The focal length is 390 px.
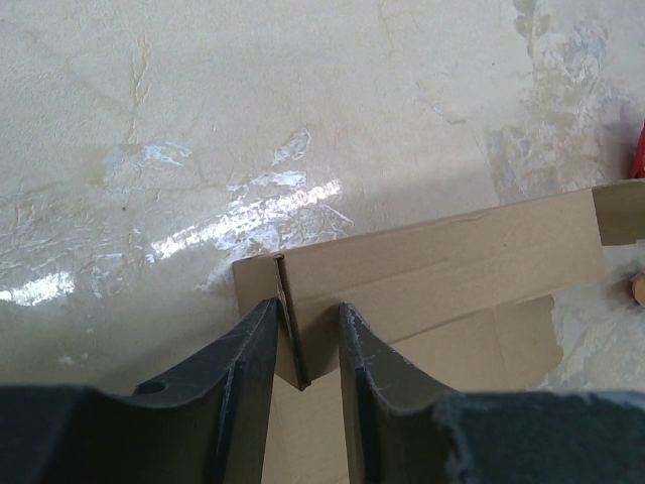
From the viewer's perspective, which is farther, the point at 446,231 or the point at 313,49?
the point at 313,49

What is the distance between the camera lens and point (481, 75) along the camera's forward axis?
30.8cm

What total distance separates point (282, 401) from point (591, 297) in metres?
0.28

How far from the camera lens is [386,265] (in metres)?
0.16

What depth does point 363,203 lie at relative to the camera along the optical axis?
0.846 feet

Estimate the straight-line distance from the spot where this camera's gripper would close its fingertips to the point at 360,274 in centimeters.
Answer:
2.5

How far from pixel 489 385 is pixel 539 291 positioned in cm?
12.2

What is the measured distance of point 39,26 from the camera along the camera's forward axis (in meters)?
0.20

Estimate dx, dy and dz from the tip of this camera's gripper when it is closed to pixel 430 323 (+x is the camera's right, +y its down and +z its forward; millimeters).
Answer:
(51, 8, 18)

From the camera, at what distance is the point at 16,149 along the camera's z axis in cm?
18.9

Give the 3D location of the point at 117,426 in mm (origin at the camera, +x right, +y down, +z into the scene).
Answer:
(-22, 19, 40)

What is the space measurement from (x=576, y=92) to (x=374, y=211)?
0.796 ft

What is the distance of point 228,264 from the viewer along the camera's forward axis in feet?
0.73

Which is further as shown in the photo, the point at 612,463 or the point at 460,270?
the point at 460,270

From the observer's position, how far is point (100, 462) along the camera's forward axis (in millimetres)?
38

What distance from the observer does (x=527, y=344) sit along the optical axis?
300 millimetres

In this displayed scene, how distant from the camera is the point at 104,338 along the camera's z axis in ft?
0.64

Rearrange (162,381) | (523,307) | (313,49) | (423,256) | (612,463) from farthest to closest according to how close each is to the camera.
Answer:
1. (523,307)
2. (313,49)
3. (423,256)
4. (162,381)
5. (612,463)

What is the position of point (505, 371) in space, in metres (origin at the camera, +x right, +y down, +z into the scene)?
(0.131, 0.093, 0.289)

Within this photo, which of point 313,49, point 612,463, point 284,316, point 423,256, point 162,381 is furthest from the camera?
point 313,49

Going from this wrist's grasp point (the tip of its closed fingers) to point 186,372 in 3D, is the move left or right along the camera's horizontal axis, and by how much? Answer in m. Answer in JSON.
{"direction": "left", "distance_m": 0.022}

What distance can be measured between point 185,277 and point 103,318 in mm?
44

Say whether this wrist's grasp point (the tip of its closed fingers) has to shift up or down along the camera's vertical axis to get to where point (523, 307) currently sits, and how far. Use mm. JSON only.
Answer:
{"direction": "down", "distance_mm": 23}

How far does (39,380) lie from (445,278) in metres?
0.20

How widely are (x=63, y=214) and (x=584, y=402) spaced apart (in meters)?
0.22

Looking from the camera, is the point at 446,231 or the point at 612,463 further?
the point at 446,231

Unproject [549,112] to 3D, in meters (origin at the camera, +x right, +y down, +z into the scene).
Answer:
(0.189, -0.114, 0.334)
